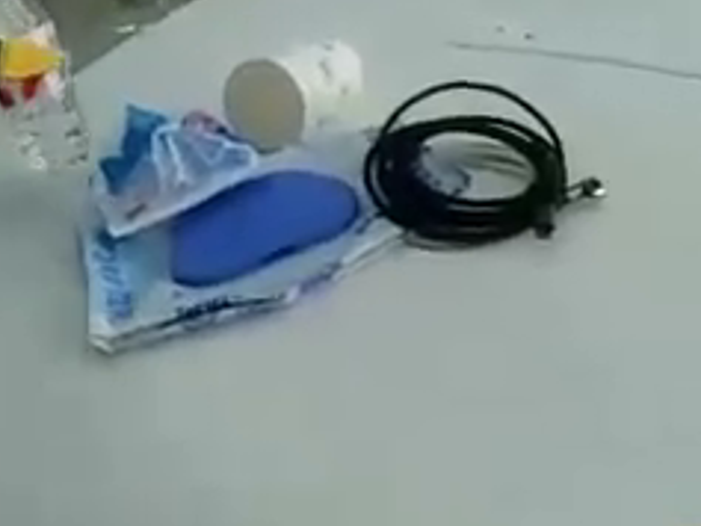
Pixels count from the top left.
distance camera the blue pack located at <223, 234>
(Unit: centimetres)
34 cm.
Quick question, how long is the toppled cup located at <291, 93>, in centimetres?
10 cm.
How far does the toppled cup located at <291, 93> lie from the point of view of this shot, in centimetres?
38 cm.
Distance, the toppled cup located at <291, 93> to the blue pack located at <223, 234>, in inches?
4 in.
